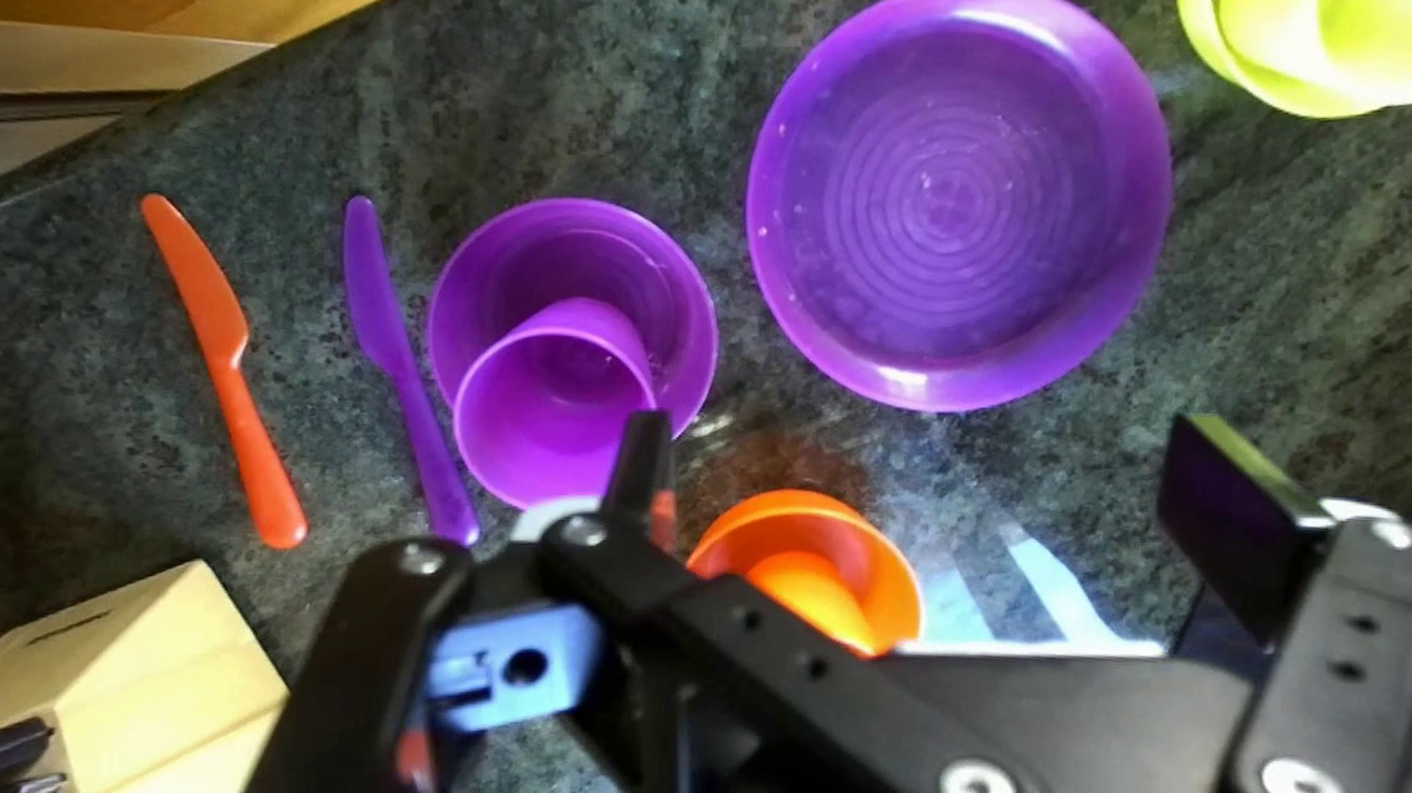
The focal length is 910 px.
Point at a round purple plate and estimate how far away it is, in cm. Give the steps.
Position in the image: (954, 196)
Edges: (762, 293), (1154, 97)
Span in the image = √((1154 − 762)² + (293 − 97)²) = 438 px
Real span ≈ 18.6 cm
Distance = focal length × real span / span in the image = 910 × 18.6 / 438 = 38.6 cm
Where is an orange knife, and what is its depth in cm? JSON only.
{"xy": [224, 328], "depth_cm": 41.5}
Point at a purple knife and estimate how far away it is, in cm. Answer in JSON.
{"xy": [381, 328], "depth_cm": 41.7}
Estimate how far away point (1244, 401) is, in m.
0.453
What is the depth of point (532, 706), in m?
0.116
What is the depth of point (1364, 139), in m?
0.418
